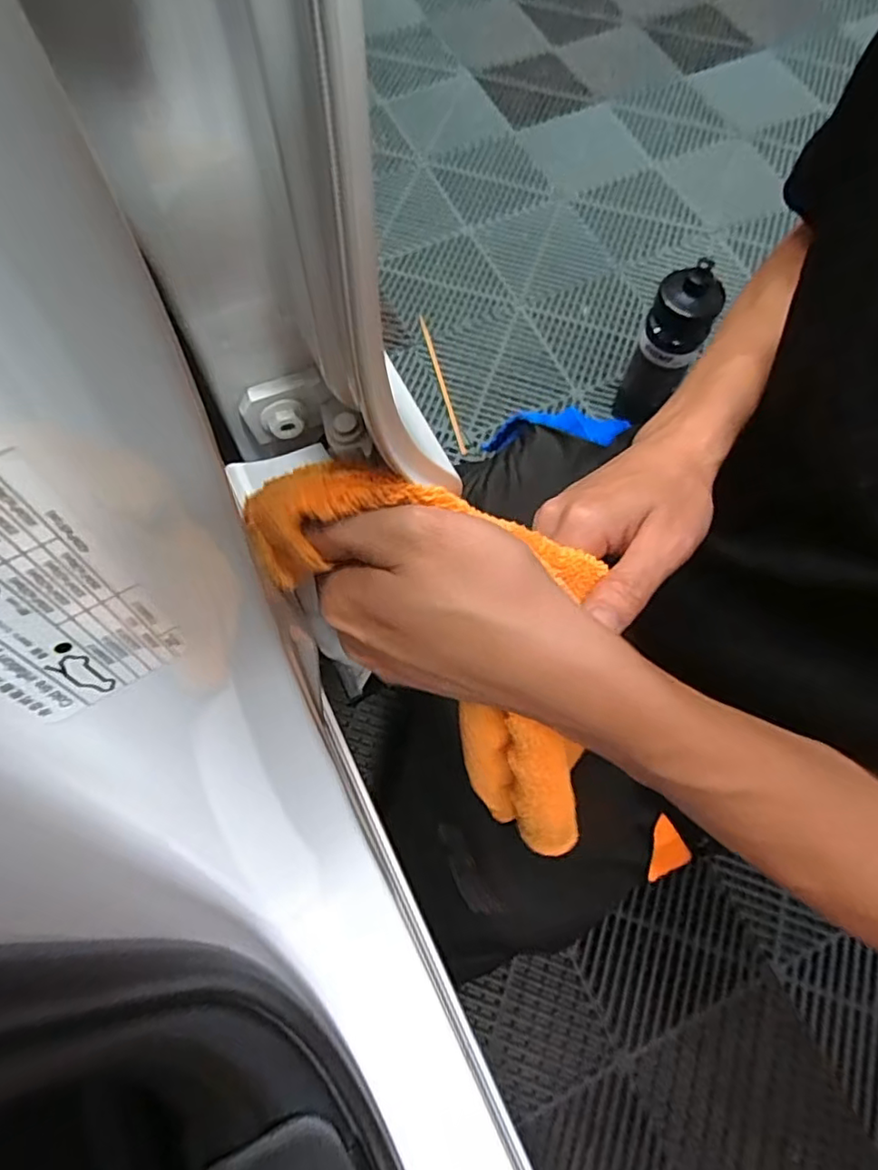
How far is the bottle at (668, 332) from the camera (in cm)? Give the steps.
Opposite edges: (709, 260), (628, 423)
Actual span: about 25.2 cm
Apparent span = sqrt((709 - 628)^2 + (423 - 260)^2) = 182 px
Focal length: about 610 px
Distance from the camera = focal length * actual span / apparent span = 610 * 25.2 / 182 = 84.5 cm
